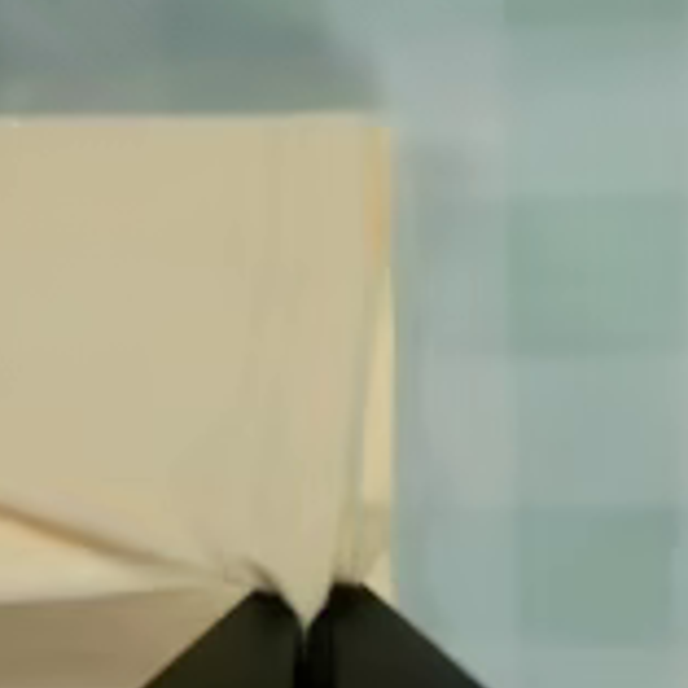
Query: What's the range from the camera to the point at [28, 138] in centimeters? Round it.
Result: about 25 centimetres
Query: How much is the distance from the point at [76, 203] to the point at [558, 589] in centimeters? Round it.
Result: about 16 centimetres
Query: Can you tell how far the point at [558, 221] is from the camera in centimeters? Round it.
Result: about 24 centimetres
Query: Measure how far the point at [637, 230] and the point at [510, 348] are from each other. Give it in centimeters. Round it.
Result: about 4 centimetres
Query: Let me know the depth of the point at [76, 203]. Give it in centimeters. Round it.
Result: about 25 centimetres
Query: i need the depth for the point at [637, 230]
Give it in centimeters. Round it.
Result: about 24 centimetres
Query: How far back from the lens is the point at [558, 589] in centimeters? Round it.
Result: about 26 centimetres
